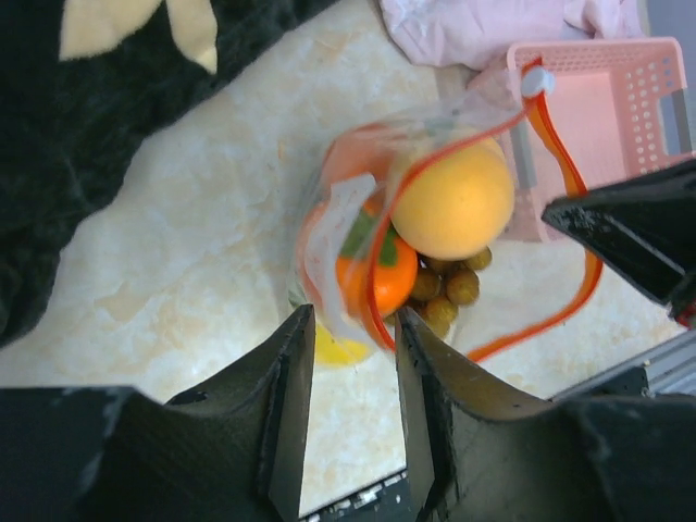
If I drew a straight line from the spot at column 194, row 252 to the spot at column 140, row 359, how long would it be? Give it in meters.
roughly 0.101 meters
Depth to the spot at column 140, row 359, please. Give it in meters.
roughly 0.360 meters
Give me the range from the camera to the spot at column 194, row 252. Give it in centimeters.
roughly 37.7 centimeters
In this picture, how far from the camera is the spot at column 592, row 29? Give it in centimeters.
roughly 51.7 centimeters
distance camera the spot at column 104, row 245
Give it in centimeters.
roughly 34.9 centimeters
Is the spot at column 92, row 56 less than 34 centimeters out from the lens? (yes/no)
yes
